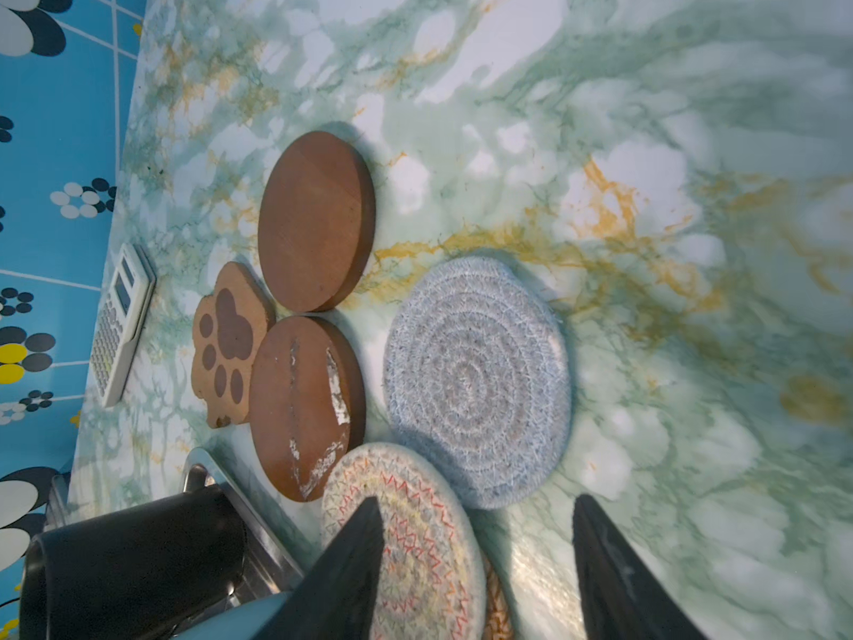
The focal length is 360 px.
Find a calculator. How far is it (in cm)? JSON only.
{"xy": [125, 301], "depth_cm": 39.5}
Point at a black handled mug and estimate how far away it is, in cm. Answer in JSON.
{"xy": [122, 572], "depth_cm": 21.6}
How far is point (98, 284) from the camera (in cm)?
54.7
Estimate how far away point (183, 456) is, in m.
0.34
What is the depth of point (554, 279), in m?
0.15
